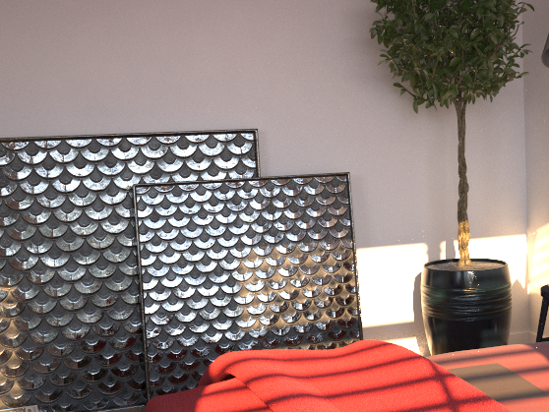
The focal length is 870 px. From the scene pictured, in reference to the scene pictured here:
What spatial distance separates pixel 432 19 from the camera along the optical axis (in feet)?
13.1

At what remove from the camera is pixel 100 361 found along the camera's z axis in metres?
4.01

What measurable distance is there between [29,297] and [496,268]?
2109 millimetres

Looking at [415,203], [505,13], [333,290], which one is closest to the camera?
[505,13]

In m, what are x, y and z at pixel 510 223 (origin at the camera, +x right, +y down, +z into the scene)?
(1.27, 0.10, 4.62)

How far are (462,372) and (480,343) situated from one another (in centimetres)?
180

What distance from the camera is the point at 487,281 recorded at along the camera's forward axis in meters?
3.97

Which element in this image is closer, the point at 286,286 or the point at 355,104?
the point at 286,286

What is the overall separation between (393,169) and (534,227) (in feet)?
2.80

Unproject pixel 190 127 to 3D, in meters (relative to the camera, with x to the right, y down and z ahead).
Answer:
(-0.39, -0.37, 4.18)

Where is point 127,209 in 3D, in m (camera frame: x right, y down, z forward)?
(-0.66, 0.02, 4.03)

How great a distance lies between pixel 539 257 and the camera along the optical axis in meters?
4.54

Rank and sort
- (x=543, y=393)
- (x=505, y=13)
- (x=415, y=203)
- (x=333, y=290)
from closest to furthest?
(x=543, y=393) < (x=505, y=13) < (x=333, y=290) < (x=415, y=203)

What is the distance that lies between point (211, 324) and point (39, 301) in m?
0.75

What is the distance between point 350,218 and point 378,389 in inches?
86.1

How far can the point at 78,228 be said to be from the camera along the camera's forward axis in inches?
157

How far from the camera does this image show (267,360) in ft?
7.42

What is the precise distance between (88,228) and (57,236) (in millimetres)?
133

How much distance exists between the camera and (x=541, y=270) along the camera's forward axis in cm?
453

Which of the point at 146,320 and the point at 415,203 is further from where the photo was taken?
the point at 415,203

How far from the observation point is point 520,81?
4582 millimetres

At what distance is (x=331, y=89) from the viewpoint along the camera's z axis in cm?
433
